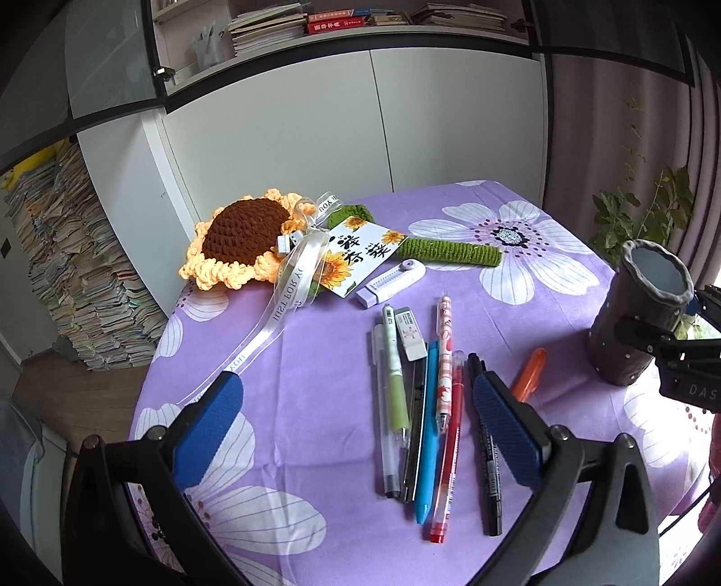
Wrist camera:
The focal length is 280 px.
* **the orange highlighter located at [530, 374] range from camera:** 7 inches
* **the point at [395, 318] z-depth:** 10 inches
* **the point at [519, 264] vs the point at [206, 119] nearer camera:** the point at [519, 264]
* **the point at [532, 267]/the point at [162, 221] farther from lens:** the point at [162, 221]
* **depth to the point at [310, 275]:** 10 inches
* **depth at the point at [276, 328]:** 11 inches
